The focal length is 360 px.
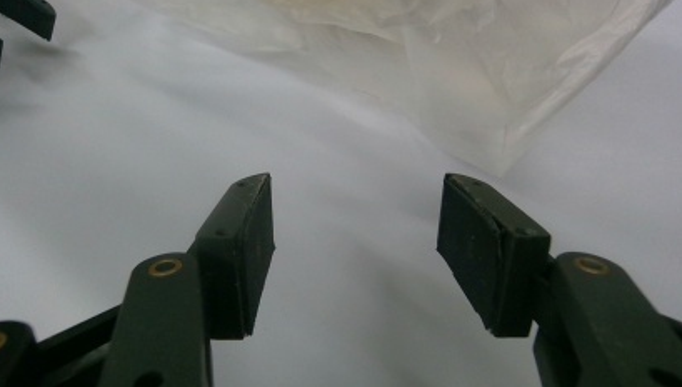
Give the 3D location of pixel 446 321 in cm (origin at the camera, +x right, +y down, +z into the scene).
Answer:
(3.6, 4.4, 12.7)

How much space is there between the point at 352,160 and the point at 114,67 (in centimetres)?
18.7

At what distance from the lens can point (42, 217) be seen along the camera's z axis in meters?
0.17

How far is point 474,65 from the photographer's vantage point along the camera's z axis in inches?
7.59

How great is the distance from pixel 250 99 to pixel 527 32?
158mm

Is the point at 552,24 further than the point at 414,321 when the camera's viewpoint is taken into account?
Yes

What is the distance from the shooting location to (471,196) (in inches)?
3.40

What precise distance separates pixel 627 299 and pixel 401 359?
0.08 m

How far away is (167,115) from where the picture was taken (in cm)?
20.5

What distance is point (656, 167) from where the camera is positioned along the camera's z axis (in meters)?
0.15

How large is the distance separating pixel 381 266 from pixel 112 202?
13.4 cm

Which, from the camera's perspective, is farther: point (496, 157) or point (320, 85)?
point (320, 85)

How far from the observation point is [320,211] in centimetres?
15.8

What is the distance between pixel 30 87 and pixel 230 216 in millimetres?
260

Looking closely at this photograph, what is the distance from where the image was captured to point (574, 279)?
0.211 feet

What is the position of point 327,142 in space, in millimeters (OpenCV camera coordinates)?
(-7, -25, 180)

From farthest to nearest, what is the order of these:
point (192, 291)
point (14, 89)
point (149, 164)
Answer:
point (14, 89), point (149, 164), point (192, 291)

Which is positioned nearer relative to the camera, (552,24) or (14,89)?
(552,24)

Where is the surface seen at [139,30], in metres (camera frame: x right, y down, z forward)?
(-0.149, -0.120, 0.263)

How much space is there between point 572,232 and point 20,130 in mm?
299

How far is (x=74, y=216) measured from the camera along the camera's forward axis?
0.17 meters

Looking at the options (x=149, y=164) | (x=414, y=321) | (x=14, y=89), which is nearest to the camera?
(x=414, y=321)

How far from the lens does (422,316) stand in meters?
0.13
